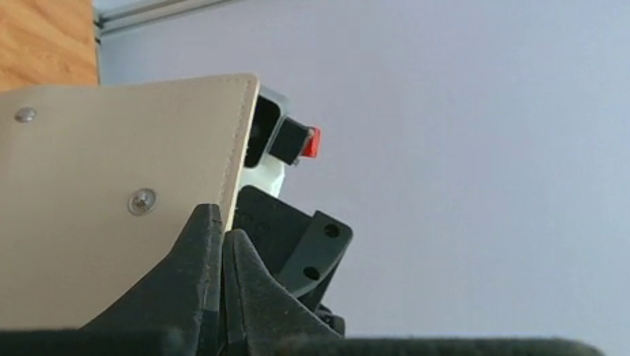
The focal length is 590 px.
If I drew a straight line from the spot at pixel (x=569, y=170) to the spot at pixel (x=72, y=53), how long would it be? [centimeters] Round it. 68 cm.
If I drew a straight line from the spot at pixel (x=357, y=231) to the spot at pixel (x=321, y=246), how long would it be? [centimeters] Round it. 56 cm.
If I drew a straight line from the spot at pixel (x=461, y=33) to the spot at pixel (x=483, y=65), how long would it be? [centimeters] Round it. 6 cm.
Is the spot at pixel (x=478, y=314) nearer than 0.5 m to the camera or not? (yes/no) No.
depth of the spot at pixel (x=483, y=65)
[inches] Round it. 33 in.
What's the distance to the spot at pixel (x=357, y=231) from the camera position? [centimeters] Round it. 84 cm.
